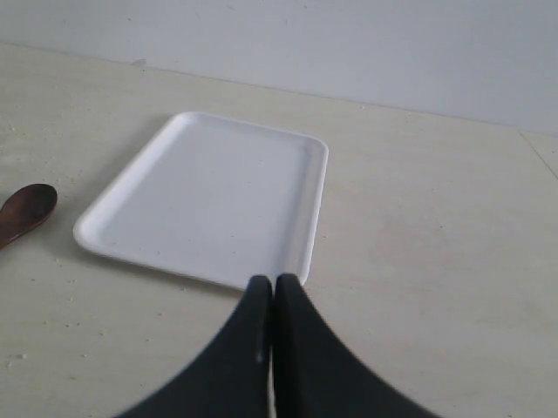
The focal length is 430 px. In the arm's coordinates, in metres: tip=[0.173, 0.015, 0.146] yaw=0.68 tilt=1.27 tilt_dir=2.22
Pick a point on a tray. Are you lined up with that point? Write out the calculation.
Tray: at (210, 192)
Spot straight below the gripper: below the picture
Error right in the picture ≈ -0.043 m
Error up in the picture ≈ 0.264 m
Picture right, in the arm's axes = (cos(yaw), sin(yaw)) = (cos(0.68), sin(0.68)) = (0.778, 0.629)
Picture up, in the arm's axes = (-sin(yaw), cos(yaw)) = (-0.629, 0.778)
Move = error right · picture right + error up · picture up = -0.043 · (0.778, 0.629) + 0.264 · (-0.629, 0.778) = (-0.200, 0.178) m
New position = tip + move = (0.173, 0.015) + (-0.200, 0.178) = (-0.027, 0.193) m
Length of the move = √((-0.200)² + 0.178²) = 0.268 m
Lined up (within 0.02 m)? 0.268 ≥ 0.02, so no
